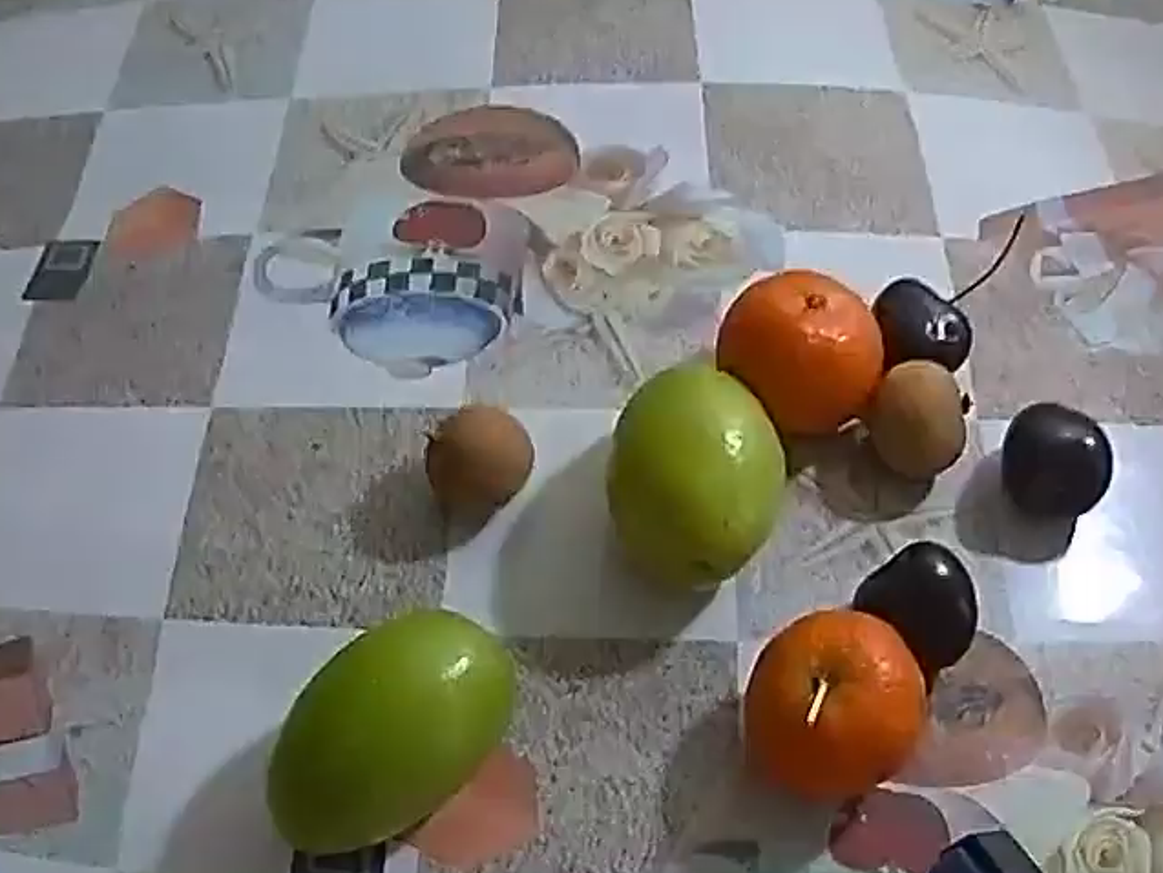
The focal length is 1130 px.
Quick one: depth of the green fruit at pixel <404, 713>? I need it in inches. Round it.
~8 inches
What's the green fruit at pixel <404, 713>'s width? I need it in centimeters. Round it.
~4 centimeters
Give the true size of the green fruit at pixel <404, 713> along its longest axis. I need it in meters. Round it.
~0.06 meters
